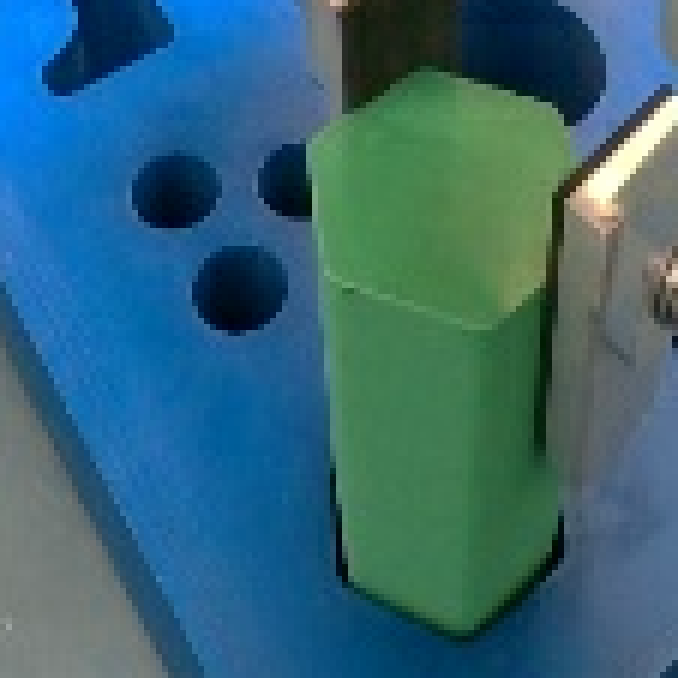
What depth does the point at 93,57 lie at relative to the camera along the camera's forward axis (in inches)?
11.05

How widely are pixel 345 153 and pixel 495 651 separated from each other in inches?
2.48

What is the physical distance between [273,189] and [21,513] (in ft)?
0.270

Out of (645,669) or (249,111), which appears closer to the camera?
(645,669)

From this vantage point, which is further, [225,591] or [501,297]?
[225,591]

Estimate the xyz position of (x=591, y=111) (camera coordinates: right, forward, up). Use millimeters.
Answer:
(63, 236, 43)

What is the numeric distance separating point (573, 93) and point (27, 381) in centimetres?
14.5

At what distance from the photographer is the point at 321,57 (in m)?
0.151

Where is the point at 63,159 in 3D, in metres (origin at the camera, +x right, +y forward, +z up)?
(-0.058, 0.212, 0.028)

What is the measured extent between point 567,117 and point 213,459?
129mm

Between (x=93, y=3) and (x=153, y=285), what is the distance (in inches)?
4.17

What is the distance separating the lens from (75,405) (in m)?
0.176

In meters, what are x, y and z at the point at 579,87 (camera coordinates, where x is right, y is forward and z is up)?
(0.061, 0.240, 0.048)

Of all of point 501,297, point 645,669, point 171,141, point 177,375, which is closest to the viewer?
point 501,297

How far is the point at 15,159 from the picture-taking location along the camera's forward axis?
21.2 centimetres

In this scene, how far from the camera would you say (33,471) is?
0.762 ft

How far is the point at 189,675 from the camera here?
165mm

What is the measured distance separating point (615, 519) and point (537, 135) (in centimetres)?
5.2

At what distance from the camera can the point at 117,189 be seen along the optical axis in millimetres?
206

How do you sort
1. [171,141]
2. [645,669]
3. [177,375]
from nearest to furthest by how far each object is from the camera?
1. [645,669]
2. [177,375]
3. [171,141]

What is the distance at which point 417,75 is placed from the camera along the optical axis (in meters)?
0.154

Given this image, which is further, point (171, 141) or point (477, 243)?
point (171, 141)

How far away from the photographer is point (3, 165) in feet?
0.692
